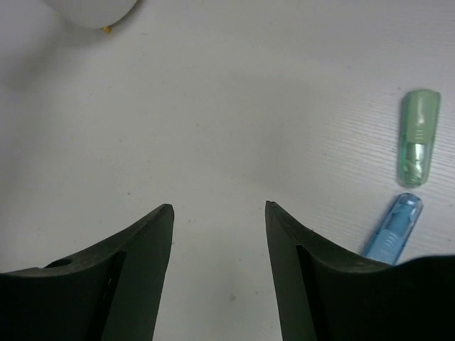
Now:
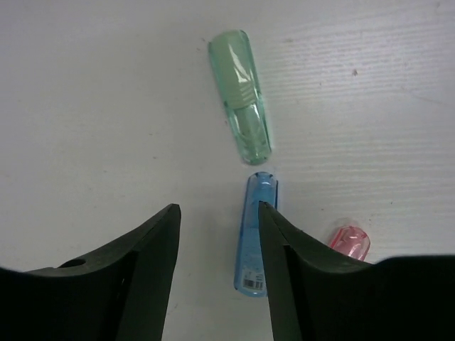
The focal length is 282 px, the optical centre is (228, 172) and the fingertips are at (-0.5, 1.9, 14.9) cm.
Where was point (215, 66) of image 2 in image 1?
[403, 109]
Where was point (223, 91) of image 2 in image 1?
[405, 128]
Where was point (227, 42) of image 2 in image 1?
[420, 95]
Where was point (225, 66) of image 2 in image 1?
[411, 111]
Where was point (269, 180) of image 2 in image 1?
[415, 201]
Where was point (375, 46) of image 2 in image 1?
out of view
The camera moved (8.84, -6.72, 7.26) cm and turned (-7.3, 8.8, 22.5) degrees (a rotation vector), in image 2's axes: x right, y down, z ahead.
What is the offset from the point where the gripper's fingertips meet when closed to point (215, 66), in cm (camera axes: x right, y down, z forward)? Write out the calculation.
Same point in image 1: (403, 109)
Lens distortion: small
With the camera's turn undone = (403, 109) rotated by (7.3, -8.8, -22.5) degrees = (314, 23)
Shift in x = 314 - 215 = 99 px
Pixels from centre = 314 - 228 = 86 px
Depth = (focal length × move right - pixels from centre × move ahead) / shift = (282 × 8.84 - 86 × 7.26) / 99 = (2492.88 - 624.36) / 99 = 1868.52 / 99 = 18.9 cm
Right of the camera = (x - centre x) × depth / focal length = (215 - 228) × 18.9 / 282 = -0.9 cm
Down from the camera = (y - centre y) × depth / focal length = (66 - 172) × 18.9 / 282 = -7.1 cm
From the fingertips = (right, down, depth) - fingertips = (-0.9, -7.1, 18.9) - (-0.5, 1.9, 14.9) = (-0.4, -9.0, 4.0) cm
Would closing now pinch that exact spot? no
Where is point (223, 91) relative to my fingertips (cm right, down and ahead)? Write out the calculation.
Same point in image 1: (405, 128)
Lens distortion: small
With the camera's turn undone = (405, 128) rotated by (7.3, -8.8, -22.5) degrees = (321, 41)
Shift in x = 321 - 223 = 98 px
Pixels from centre = 321 - 228 = 93 px
Depth = (focal length × move right - pixels from centre × move ahead) / shift = (282 × 8.84 - 93 × 7.26) / 98 = (2492.88 - 675.18) / 98 = 1817.7 / 98 = 18.5 cm
Right of the camera = (x - centre x) × depth / focal length = (223 - 228) × 18.5 / 282 = -0.3 cm
Down from the camera = (y - centre y) × depth / focal length = (91 - 172) × 18.5 / 282 = -5.3 cm
From the fingertips = (right, down, depth) - fingertips = (-0.3, -5.3, 18.5) - (-0.5, 1.9, 14.9) = (0.2, -7.2, 3.6) cm
Would closing now pinch that exact spot? no
